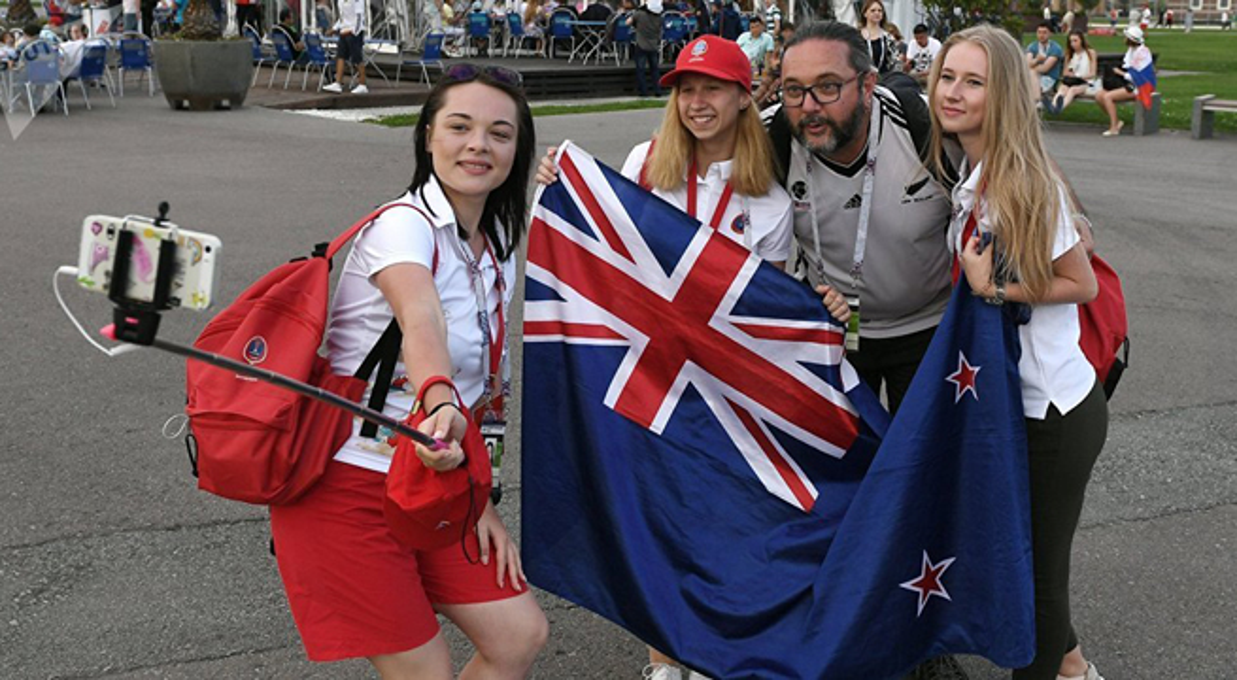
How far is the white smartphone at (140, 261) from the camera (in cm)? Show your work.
Edges: (79, 250), (215, 274)
Actual span across the view ≈ 22.3 cm
Span in the image = sqrt((215 - 79)^2 + (274 - 250)^2) = 138 px
Focal length ≈ 1390 px
Distance from the camera = focal length * actual span / span in the image = 1390 * 22.3 / 138 = 224.6 cm
